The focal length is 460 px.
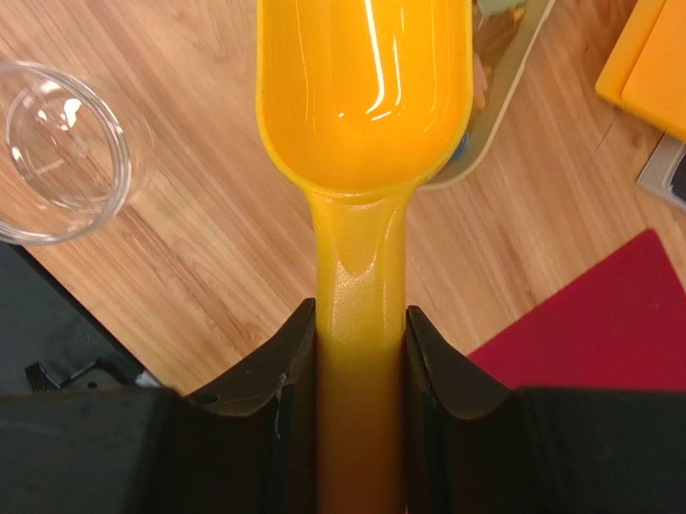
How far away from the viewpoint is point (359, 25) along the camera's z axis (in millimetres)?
122

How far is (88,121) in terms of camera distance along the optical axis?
0.268 m

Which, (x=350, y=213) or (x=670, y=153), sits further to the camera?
(x=670, y=153)

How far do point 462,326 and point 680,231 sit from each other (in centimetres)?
18.1

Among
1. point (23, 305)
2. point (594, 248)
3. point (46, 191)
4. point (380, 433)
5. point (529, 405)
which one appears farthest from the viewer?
point (594, 248)

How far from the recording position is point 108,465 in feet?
0.106

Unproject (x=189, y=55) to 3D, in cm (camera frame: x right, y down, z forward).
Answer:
(-8.6, -11.3, 26.2)

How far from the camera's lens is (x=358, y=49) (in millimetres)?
122

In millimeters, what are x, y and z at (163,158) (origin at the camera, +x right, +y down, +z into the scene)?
(-107, -59, 280)

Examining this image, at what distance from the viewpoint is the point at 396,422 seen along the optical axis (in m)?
0.106

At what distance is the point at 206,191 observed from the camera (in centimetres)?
28.9

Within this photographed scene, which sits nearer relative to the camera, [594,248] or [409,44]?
[409,44]

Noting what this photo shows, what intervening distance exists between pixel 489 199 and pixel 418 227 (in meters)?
0.053

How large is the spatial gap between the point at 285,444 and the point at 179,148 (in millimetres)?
245

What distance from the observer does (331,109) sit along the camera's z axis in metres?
0.122

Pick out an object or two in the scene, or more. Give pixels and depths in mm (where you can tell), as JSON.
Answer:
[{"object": "yellow scoop", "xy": [364, 86], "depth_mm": 122}, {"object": "clear jar", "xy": [22, 150]}]

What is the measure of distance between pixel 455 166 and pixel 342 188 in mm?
176

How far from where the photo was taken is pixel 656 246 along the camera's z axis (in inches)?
13.17
